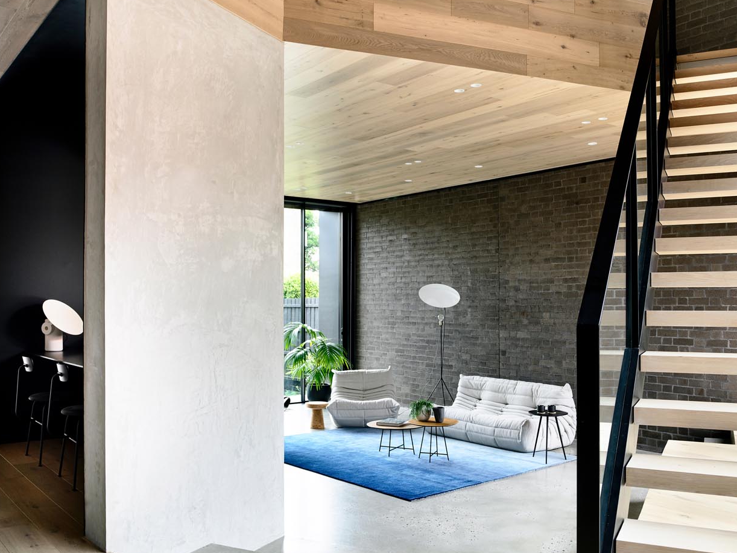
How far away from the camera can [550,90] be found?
5.29 metres

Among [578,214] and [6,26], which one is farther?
[578,214]

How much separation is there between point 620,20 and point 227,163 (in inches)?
135

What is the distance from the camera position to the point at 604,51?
534cm

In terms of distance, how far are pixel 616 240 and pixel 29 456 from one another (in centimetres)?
455

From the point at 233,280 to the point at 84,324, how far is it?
82cm

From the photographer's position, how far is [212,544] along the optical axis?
12.0 ft

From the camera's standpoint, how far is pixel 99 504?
323 cm

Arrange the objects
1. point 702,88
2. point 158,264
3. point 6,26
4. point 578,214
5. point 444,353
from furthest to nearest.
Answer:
point 444,353 > point 578,214 > point 702,88 > point 6,26 > point 158,264

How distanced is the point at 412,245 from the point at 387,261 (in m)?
0.65

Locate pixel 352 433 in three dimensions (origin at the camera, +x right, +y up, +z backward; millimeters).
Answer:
(-196, -1981, -8704)

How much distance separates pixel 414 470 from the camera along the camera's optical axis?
22.7ft

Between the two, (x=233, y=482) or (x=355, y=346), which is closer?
(x=233, y=482)

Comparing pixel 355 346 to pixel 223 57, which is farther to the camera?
pixel 355 346

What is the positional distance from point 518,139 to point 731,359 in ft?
14.9

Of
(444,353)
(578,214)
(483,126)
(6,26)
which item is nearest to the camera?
(6,26)

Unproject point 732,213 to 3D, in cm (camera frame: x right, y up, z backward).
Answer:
(190, 33, -360)

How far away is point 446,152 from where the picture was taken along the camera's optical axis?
7.65m

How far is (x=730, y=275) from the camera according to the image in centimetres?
314

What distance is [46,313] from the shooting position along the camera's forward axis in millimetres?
5466

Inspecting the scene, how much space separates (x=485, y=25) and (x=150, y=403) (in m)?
3.37

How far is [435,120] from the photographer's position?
6.20m

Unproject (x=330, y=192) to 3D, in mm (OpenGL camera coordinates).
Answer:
(-555, 1243, -10458)
